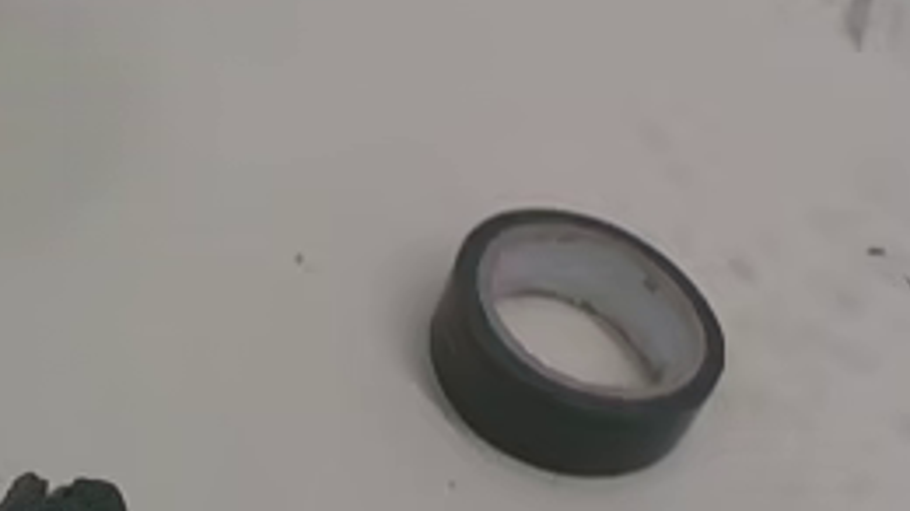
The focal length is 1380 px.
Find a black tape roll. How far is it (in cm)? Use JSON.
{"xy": [554, 421], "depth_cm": 21.9}
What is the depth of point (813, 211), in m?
0.303
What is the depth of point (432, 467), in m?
0.216
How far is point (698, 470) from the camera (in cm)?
23.4
